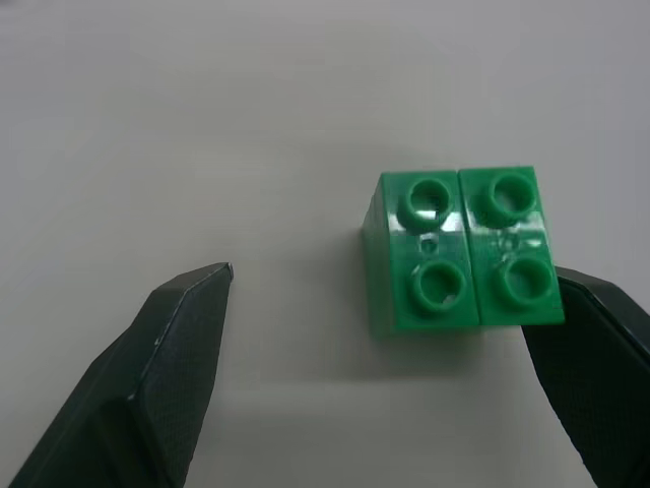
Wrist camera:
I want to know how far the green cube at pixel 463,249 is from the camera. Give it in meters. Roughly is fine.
0.08 m
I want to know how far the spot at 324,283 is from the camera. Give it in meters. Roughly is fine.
0.10 m
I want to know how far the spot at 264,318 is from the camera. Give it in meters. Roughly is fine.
0.10 m
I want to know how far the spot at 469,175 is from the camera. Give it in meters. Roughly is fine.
0.08 m
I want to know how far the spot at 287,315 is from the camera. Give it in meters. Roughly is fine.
0.10 m
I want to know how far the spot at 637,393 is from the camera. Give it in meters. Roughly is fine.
0.06 m
